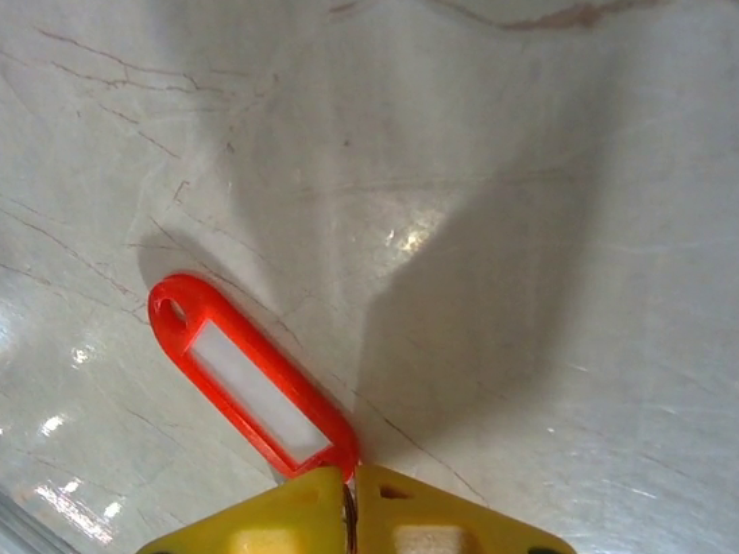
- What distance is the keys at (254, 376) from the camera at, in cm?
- Maybe 9.4 cm.
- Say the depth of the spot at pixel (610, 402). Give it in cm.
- About 6.4 cm.
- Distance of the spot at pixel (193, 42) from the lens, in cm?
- Looks like 6.7 cm.
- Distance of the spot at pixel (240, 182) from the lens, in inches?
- It's roughly 2.9 in from the lens.
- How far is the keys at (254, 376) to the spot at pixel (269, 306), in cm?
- That's roughly 1.8 cm.
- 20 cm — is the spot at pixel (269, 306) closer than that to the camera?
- yes
